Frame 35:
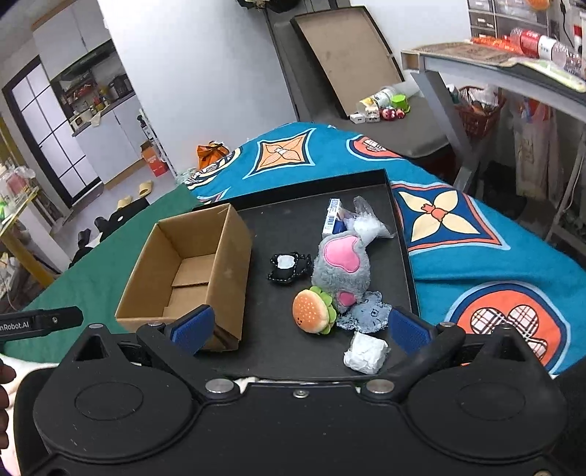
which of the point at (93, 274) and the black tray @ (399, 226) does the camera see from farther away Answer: The point at (93, 274).
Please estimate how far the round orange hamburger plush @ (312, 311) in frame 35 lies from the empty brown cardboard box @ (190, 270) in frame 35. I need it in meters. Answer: About 0.25 meters.
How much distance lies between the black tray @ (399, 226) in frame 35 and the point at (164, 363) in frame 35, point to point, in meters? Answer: About 0.37 meters.
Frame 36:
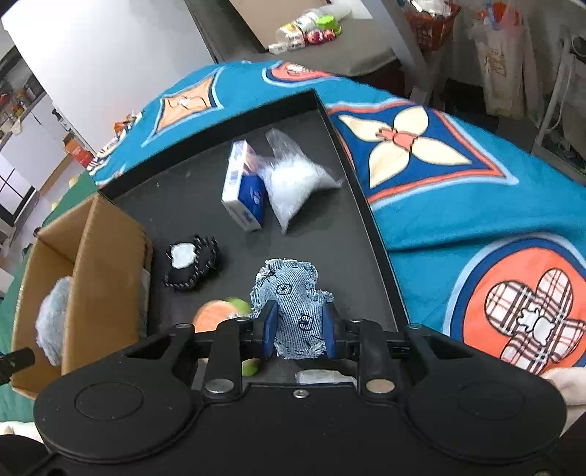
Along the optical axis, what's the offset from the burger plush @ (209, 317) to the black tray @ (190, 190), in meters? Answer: About 0.12 meters.
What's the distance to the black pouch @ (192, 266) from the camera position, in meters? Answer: About 0.24 meters.
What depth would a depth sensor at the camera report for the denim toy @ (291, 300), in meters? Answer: About 0.15 meters.
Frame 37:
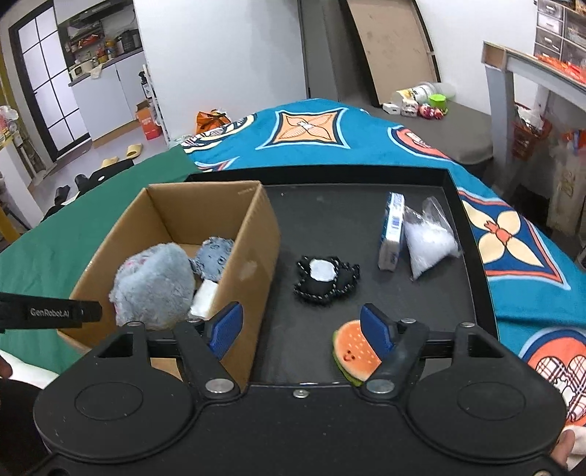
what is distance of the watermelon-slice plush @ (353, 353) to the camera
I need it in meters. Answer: About 0.21 meters.
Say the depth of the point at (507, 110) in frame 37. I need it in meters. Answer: About 0.34 meters.
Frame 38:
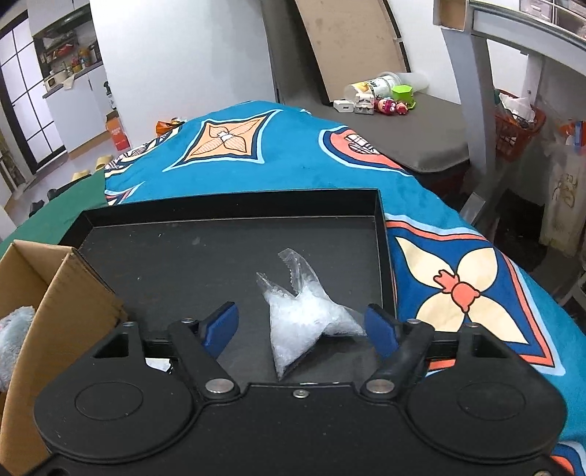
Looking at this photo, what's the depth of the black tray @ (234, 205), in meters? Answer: About 0.28 meters.
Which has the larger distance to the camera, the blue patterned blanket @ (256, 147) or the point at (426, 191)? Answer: The blue patterned blanket @ (256, 147).
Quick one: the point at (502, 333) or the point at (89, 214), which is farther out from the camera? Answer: The point at (89, 214).
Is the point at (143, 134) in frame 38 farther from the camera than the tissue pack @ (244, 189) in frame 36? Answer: Yes.
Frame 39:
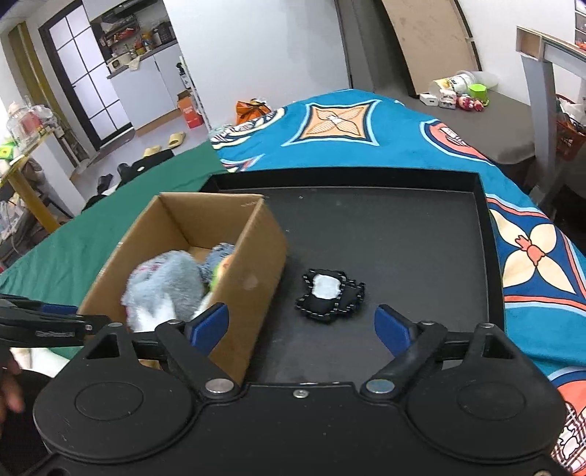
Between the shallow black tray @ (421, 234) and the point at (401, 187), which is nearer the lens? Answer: The shallow black tray @ (421, 234).
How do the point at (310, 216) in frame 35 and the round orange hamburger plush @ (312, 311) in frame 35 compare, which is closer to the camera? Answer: The round orange hamburger plush @ (312, 311) in frame 35.
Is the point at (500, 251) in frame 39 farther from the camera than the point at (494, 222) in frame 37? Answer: No.
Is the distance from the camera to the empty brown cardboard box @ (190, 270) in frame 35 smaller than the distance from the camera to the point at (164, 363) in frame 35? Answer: No.
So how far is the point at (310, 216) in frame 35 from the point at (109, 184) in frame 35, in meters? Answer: About 2.85 meters.
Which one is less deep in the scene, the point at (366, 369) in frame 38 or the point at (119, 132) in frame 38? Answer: The point at (366, 369) in frame 38.
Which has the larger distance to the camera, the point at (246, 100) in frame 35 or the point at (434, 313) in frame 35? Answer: The point at (246, 100) in frame 35.
